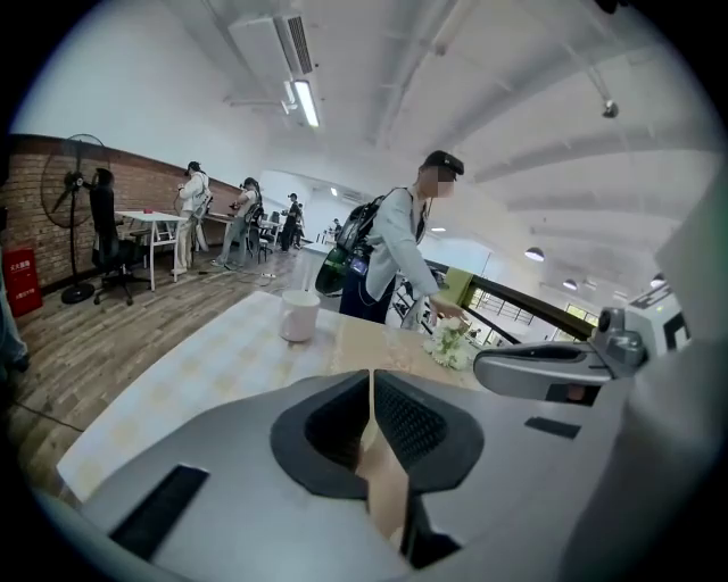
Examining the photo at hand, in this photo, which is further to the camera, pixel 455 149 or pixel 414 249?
pixel 455 149

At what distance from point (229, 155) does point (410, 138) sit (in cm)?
353.9

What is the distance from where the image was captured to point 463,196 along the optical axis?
12.243 feet

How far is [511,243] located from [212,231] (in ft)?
24.936

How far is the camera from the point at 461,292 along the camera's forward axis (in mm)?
1089

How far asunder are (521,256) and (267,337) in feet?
22.107

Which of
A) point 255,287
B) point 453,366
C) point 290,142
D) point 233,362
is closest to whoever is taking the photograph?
point 233,362

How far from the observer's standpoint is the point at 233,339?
0.879 feet

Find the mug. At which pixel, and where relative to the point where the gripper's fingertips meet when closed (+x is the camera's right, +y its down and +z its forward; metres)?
(300, 315), offset (-0.135, -0.001, 0.205)

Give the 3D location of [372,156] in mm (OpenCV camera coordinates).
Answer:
(128, -3083, 3404)

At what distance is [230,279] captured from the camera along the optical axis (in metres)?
1.961

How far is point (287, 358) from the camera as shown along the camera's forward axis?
0.932 feet

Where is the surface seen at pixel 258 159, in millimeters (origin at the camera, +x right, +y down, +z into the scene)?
(-2427, -2898, 2922)

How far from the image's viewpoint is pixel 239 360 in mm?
232

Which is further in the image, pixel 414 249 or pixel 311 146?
pixel 311 146

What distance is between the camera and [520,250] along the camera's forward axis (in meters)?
4.320

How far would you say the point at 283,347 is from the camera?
0.308m

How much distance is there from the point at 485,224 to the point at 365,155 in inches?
141.34
